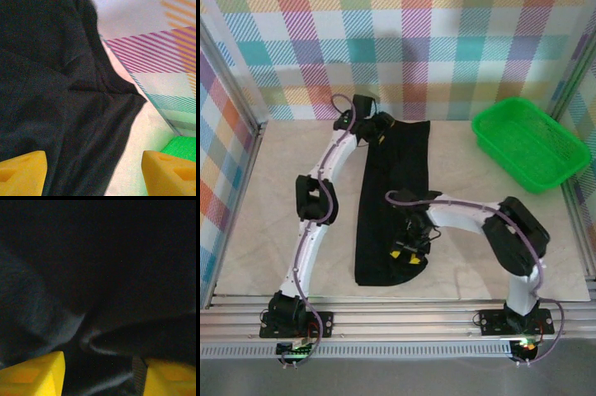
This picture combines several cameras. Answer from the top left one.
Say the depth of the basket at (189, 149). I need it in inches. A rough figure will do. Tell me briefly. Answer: Close to 15 inches.
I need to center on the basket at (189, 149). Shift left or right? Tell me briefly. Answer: The basket at (189, 149)? right.
